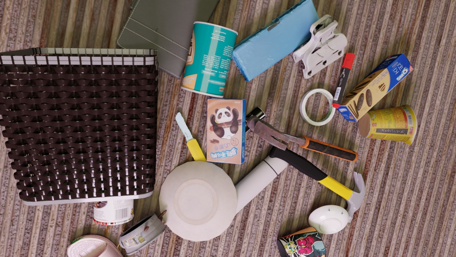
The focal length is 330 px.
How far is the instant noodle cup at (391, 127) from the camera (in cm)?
84.6
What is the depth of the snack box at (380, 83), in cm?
84.2
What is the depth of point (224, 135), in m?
0.756
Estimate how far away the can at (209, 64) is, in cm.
72.6
